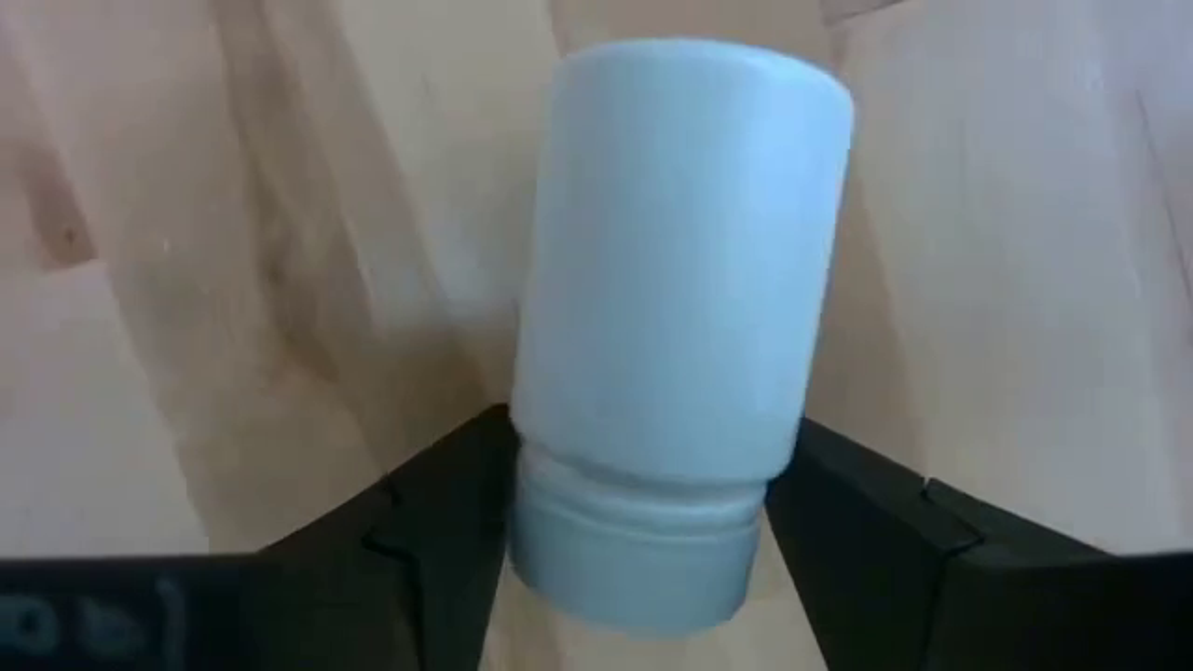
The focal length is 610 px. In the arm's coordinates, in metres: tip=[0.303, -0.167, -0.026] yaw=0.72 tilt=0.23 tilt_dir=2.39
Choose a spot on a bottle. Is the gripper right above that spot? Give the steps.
Bottle: pixel (673, 319)
Spot straight below the gripper: (652, 438)
Gap right in the picture ≈ -0.001 m
Gap up in the picture ≈ 0.025 m
Picture right, in the arm's axes = (cos(yaw), sin(yaw)) = (cos(0.72), sin(0.72)) = (0.752, 0.659)
Picture up, in the arm's axes = (-sin(yaw), cos(yaw)) = (-0.659, 0.752)
Move = gap right × picture right + gap up × picture up = -0.001 × (0.752, 0.659) + 0.025 × (-0.659, 0.752) = (-0.017, 0.018) m
Goal = tip + move = (0.303, -0.167) + (-0.017, 0.018) = (0.286, -0.149) m
Distance to move = √((-0.017)² + 0.018²) = 0.025 m
Lined up (within 0.02 m)? 0.025 ≥ 0.02, so no
